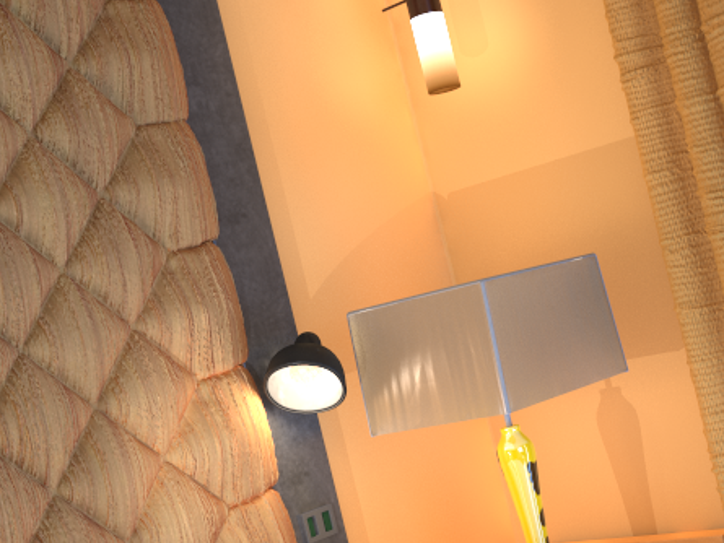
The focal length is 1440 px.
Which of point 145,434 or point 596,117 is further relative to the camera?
point 596,117

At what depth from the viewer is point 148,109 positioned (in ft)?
10.7

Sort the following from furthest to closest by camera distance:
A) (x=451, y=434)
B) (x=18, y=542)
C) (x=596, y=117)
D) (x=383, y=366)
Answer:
(x=451, y=434) → (x=596, y=117) → (x=383, y=366) → (x=18, y=542)

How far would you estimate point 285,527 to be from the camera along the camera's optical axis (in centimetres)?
329

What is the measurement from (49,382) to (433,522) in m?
1.28

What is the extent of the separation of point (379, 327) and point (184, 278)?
1.53 ft

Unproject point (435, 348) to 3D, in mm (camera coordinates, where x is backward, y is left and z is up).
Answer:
(-3229, -164, -173)

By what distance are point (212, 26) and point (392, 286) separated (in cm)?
86

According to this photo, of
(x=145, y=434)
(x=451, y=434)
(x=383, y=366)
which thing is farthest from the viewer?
(x=451, y=434)

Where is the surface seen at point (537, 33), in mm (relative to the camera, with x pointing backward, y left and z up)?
(-3760, -457, 619)

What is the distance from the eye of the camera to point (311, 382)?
3.32 meters

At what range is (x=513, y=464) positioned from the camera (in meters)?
3.38

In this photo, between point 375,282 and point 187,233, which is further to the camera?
point 375,282

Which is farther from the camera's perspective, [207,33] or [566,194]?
[566,194]

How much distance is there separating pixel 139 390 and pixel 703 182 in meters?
1.34

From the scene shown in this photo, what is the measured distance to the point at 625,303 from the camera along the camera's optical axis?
3.69 metres

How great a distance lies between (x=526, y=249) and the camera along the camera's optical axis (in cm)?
387

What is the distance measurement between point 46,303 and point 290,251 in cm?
80

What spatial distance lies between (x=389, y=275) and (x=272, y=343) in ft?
1.78

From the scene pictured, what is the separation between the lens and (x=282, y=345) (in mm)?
3449

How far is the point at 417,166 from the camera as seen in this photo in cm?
404

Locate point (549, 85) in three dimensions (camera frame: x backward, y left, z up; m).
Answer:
(-3.76, -0.49, 0.48)

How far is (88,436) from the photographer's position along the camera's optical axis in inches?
117
